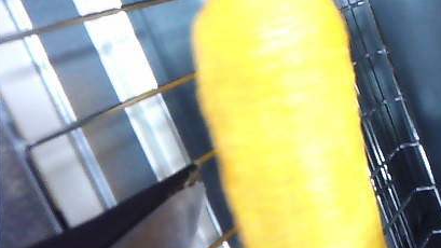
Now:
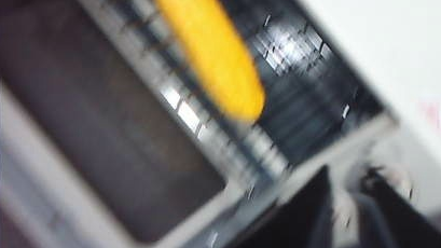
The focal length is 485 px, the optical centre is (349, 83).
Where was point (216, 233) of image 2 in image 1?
out of view
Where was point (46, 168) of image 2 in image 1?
out of view
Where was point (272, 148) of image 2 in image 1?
out of view
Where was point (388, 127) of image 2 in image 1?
out of view
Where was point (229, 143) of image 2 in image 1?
out of view
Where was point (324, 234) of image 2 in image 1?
on the gripper
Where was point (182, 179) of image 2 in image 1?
out of view
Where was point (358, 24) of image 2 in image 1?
out of view
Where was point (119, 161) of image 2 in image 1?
out of view
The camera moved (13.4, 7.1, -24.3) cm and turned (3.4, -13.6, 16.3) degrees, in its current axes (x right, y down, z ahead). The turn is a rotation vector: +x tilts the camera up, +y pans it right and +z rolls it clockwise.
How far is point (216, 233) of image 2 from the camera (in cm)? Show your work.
Match in image 1: out of view, so can't triangulate
Depth ~ 37.9 cm
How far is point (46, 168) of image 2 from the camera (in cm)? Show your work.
Match in image 1: out of view, so can't triangulate
Depth ~ 32.5 cm
